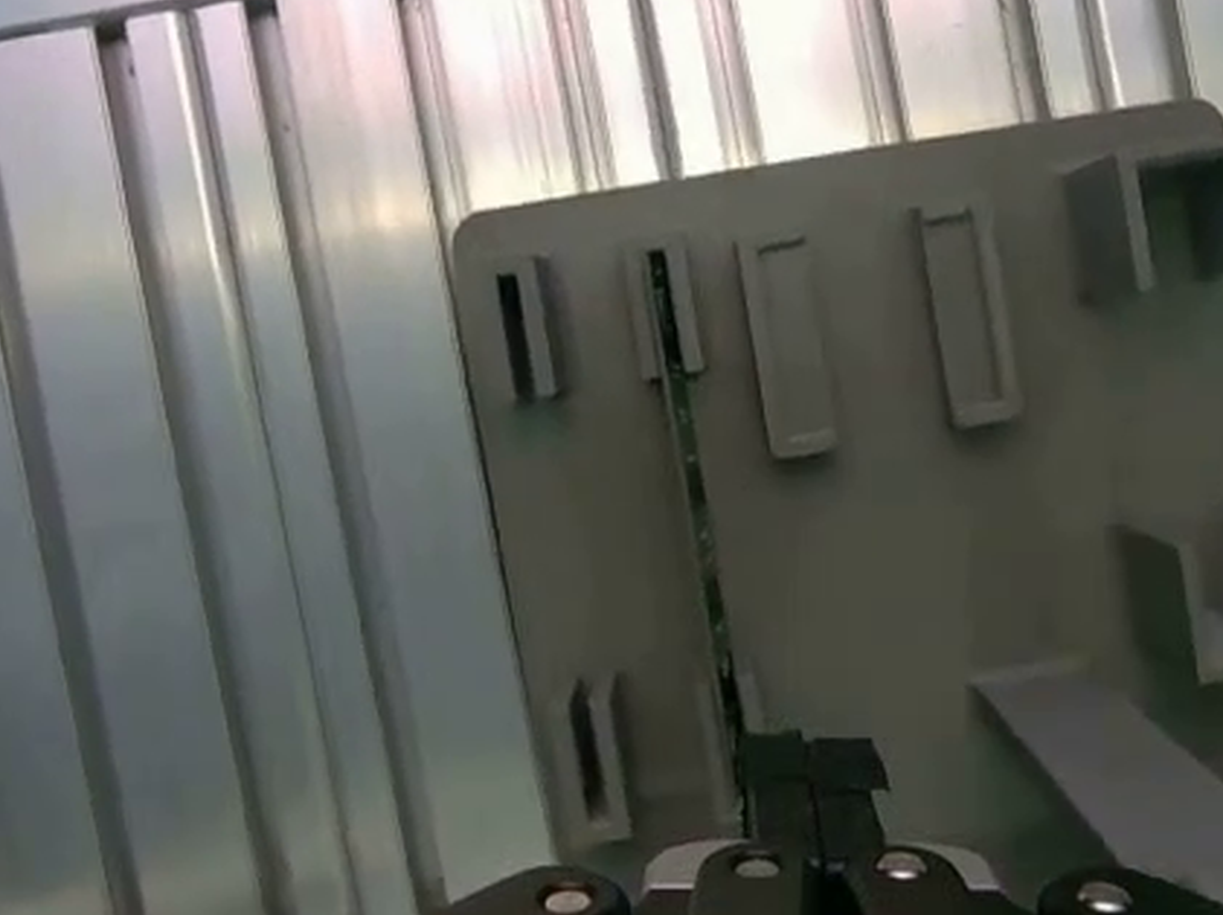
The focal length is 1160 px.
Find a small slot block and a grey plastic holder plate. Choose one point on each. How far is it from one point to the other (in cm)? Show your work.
Small slot block: pixel (774, 262), depth ≈ 29.2 cm
Grey plastic holder plate: pixel (942, 437), depth ≈ 30.2 cm
Offset in the image plane ≈ 6.3 cm
Depth offset = 30.2 - 29.2 = 1.0 cm
Straight-line distance = √(offset in the image plane² + depth offset²) = √(6.3² + 1.0²) = 6.4 cm
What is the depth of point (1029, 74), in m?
0.313
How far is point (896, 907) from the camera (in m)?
0.112
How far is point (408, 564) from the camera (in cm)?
30.5
